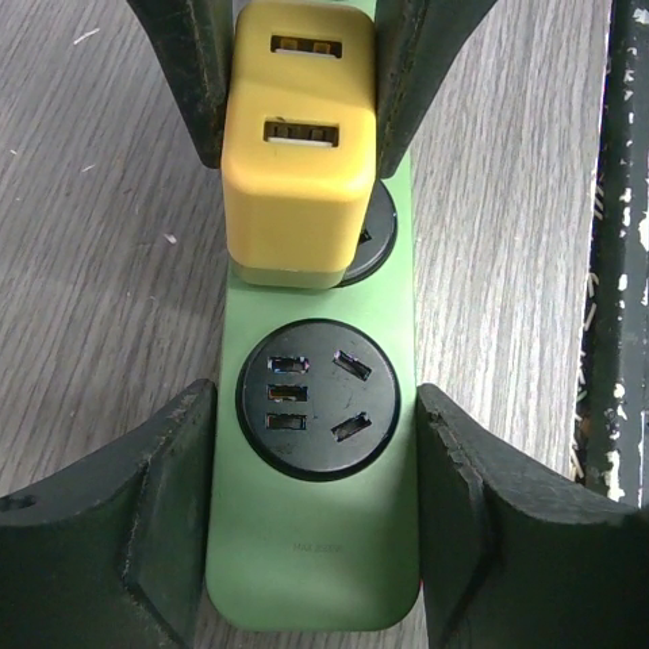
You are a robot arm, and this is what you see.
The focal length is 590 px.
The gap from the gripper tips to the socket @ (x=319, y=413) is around 27 mm.
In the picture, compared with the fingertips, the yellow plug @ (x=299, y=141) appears higher.
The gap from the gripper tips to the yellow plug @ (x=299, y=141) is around 72 mm.
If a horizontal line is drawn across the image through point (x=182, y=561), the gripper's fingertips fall above it.
